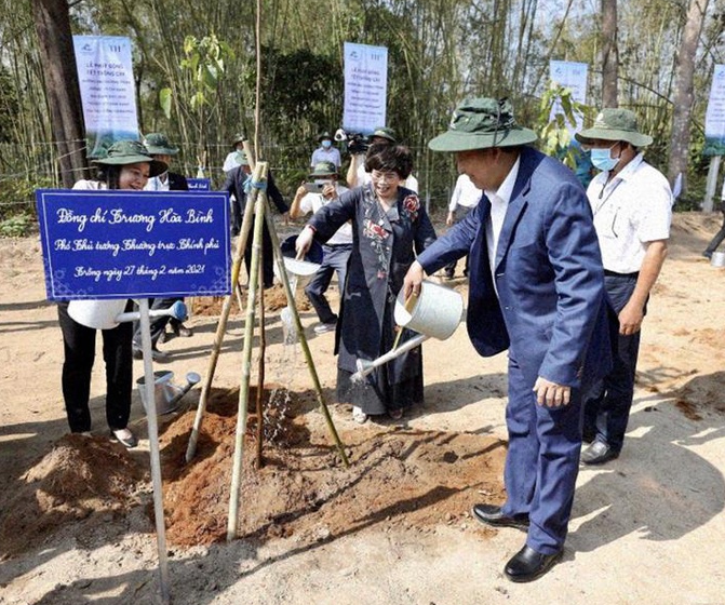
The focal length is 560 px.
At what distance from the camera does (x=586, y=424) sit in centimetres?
325

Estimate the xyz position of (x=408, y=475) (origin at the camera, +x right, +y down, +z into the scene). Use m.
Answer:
(0.23, 0.86, 2.79)

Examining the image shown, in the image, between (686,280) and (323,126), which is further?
(323,126)

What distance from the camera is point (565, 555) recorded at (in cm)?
234

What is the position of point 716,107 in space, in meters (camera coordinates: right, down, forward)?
(6.63, -3.65, 10.58)

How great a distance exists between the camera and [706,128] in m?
10.8

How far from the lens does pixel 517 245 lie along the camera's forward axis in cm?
201

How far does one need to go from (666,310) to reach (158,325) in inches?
204

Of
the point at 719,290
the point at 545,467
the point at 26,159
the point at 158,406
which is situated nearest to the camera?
the point at 545,467

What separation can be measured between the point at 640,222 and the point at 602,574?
158 centimetres

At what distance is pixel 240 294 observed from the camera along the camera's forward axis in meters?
5.83

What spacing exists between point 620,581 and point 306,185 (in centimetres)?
318

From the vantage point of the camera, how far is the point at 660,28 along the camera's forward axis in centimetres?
1359

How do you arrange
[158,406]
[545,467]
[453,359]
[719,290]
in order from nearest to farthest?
[545,467] → [158,406] → [453,359] → [719,290]

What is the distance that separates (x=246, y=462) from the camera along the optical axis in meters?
2.72

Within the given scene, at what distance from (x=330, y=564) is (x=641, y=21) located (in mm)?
15912

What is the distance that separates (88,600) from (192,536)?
0.43 m

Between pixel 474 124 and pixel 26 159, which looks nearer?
pixel 474 124

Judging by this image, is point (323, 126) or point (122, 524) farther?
point (323, 126)

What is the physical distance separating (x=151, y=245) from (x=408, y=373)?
206cm

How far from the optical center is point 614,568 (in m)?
2.27

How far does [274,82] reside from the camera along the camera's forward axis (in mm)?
10488

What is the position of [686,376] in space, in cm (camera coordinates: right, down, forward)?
(249, 57, 434)
